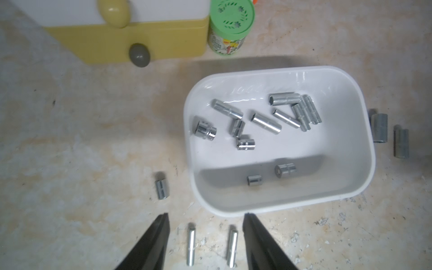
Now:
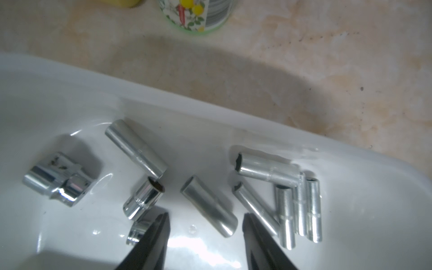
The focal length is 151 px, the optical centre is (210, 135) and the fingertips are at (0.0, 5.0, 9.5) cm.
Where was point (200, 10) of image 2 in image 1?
[236, 45]
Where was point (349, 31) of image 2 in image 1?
[297, 27]
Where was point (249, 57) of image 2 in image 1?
[257, 56]
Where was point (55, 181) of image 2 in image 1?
[206, 129]
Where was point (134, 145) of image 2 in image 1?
[227, 107]
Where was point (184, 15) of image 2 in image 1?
[229, 49]
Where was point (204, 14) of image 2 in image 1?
[238, 45]
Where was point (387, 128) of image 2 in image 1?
[333, 62]
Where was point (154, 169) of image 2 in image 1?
[239, 114]
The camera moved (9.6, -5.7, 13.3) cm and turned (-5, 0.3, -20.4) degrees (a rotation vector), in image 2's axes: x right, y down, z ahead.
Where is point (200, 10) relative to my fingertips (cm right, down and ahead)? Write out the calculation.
Match in image 1: (236, 45)
Lens distortion: small, but non-square pixels can throw off triangulation
Depth by eye ≈ 10.0 cm
Right of the camera ≈ -0.6 cm
Down from the camera ≈ -7.8 cm
From the fingertips = (right, down, depth) - fingertips = (-0.6, -7.8, 10.0) - (0.0, 5.0, 9.5) = (-0.6, -12.8, 0.5) cm
Between the fingers? no
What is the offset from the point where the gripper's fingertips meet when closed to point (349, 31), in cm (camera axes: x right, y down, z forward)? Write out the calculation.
Match in image 1: (297, 27)
Lens distortion: small, but non-square pixels can throw off triangulation
Depth by eye ≈ 14.0 cm
Right of the camera ≈ 13.0 cm
Down from the camera ≈ -9.0 cm
From the fingertips = (right, down, depth) - fingertips = (13.0, -9.0, 14.0) - (0.0, 5.0, 9.5) = (13.0, -14.0, 4.5) cm
Between the fingers? no
